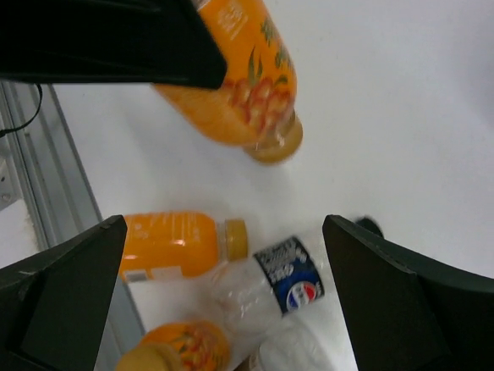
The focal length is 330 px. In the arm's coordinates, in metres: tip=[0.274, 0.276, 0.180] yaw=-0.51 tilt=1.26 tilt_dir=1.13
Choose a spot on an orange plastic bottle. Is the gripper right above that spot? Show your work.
Orange plastic bottle: at (183, 348)
Going straight down, the gripper lands at: (261, 265)
Gap right in the image ≈ -0.055 m
Gap up in the image ≈ -0.058 m
Image right, in the arm's axes = (cos(yaw), sin(yaw)) = (cos(-0.51), sin(-0.51)) = (0.873, -0.488)
Image up, in the arm's axes = (-sin(yaw), cos(yaw)) = (0.488, 0.873)
Move = gap right × image right + gap up × image up = -0.055 × (0.873, -0.488) + (-0.058) × (0.488, 0.873) = (-0.076, -0.024) m
Target = tip + move = (0.274, 0.276) + (-0.076, -0.024) = (0.198, 0.252) m
Distance to move = √((-0.076)² + (-0.024)²) = 0.080 m
Lined up (within 0.02 m)? 0.080 ≥ 0.02, so no
